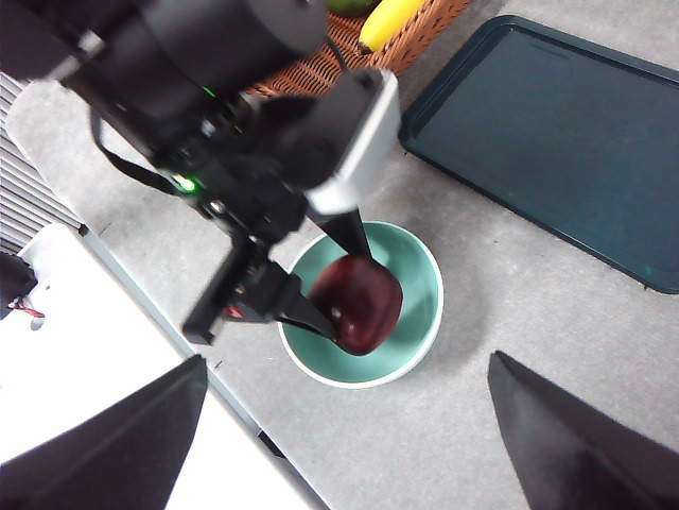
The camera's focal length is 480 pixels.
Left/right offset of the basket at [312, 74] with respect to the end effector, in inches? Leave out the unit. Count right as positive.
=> -1.4
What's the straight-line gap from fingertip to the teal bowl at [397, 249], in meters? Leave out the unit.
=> 0.238
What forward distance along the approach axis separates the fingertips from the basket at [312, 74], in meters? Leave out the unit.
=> 0.425
